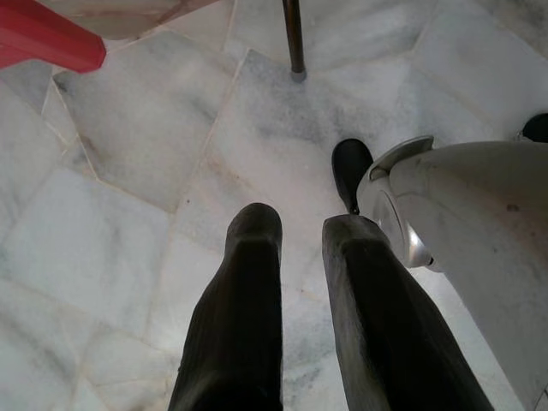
Of point (14,73) and point (457,37), which sits deeper in the scene?
[1] point (457,37)
[2] point (14,73)
-> [2]
What's nearer the camera in this picture, point (515,231) or point (172,300)?
[1] point (172,300)
[2] point (515,231)
-> [2]
Camera distance of point (196,229)?
[1] 669 millimetres
[2] 4660 millimetres
[3] 2441 millimetres
[4] 1278 millimetres
-> [1]
Please tell me the depth of point (157,41) as seen from the camera.
[1] 614 millimetres
[2] 1042 millimetres
-> [1]
Work out how far point (497,139) is from the camera's viewpoint.
[1] 588 millimetres
[2] 401 millimetres
[3] 274 millimetres
-> [1]
